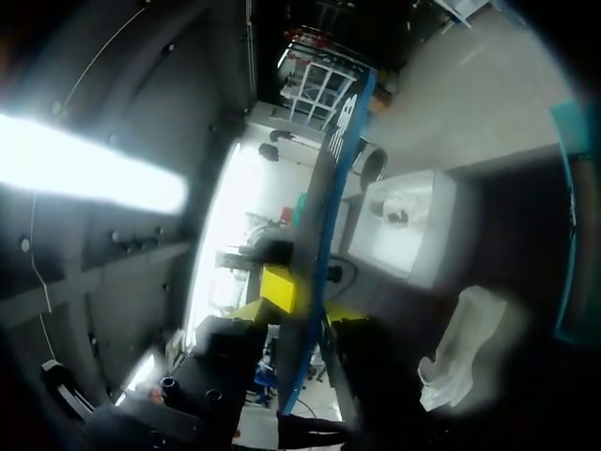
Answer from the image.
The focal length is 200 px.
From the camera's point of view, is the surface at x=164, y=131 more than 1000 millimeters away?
Yes.
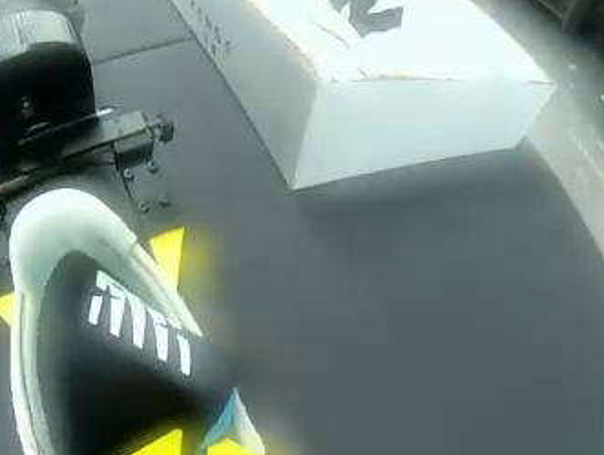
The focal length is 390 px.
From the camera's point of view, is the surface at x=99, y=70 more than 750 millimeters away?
No.
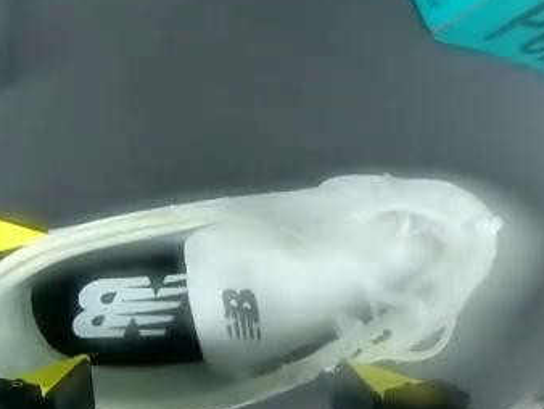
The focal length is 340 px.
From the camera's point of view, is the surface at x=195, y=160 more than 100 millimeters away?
Yes.
